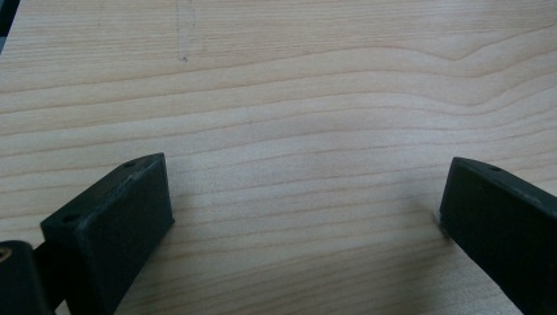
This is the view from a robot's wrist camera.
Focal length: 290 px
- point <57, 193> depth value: 9.9 cm
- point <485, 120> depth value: 11.5 cm
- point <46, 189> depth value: 10.0 cm
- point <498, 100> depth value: 11.9 cm
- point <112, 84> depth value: 11.9 cm
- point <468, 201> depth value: 7.8 cm
